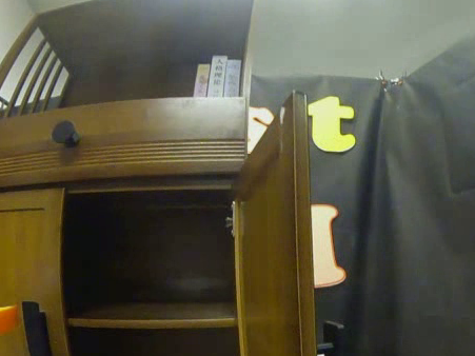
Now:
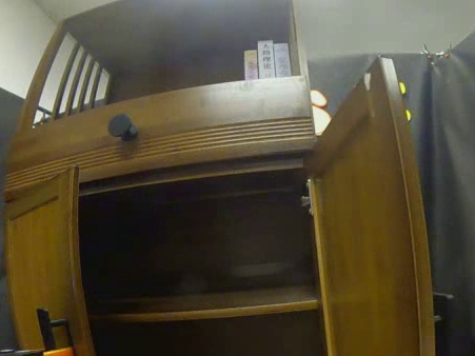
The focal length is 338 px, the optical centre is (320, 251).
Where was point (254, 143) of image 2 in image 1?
[187, 161]
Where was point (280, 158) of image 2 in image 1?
[212, 178]
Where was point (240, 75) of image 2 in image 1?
[190, 89]
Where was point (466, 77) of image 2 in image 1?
[414, 106]
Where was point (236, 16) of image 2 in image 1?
[198, 28]
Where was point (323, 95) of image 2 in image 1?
[271, 113]
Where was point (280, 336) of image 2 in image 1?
[204, 351]
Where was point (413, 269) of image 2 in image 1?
[297, 299]
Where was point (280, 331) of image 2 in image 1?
[204, 346]
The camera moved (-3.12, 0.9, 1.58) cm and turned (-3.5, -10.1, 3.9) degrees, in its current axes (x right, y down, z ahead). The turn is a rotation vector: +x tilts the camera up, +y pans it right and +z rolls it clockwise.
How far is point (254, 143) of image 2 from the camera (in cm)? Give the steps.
Match in image 1: (187, 161)
Lens distortion: too large to triangulate
Estimated depth ≈ 47.9 cm
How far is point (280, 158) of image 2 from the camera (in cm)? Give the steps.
Match in image 1: (212, 178)
Lens distortion: too large to triangulate
Estimated depth ≈ 49.3 cm
